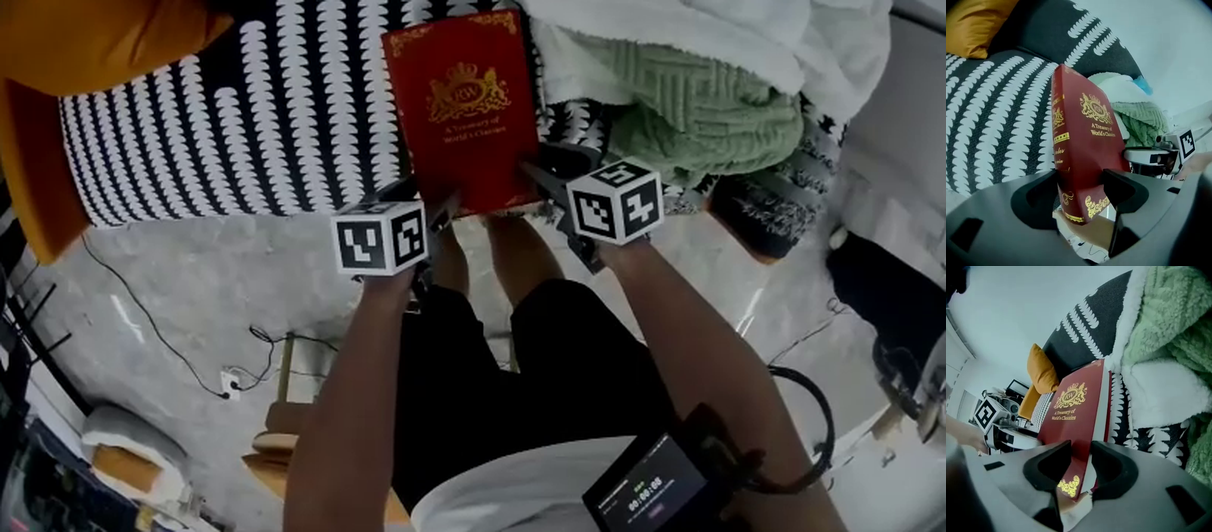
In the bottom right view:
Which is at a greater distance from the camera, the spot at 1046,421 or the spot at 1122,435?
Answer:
the spot at 1046,421
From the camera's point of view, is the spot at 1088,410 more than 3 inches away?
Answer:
yes
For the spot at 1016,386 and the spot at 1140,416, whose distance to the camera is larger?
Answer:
the spot at 1016,386
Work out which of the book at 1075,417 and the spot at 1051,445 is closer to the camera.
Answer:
the spot at 1051,445
